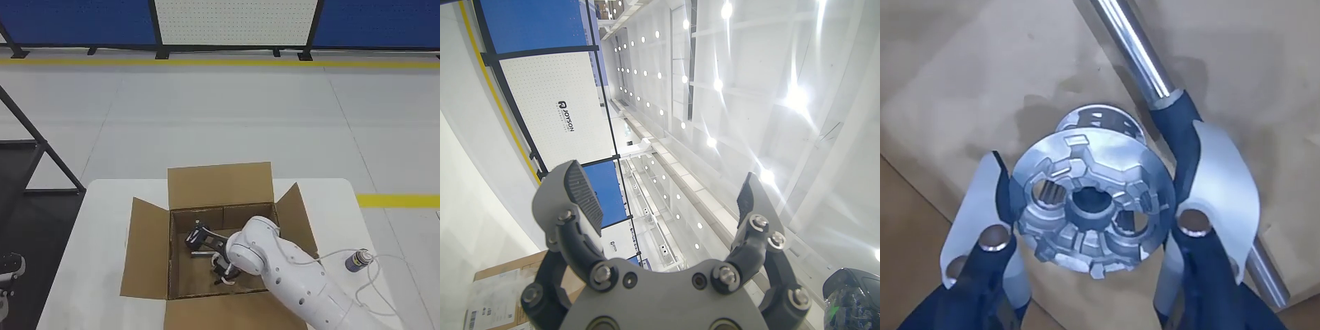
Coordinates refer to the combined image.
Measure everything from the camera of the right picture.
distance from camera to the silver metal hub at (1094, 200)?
123 millimeters
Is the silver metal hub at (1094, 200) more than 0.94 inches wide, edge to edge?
Yes
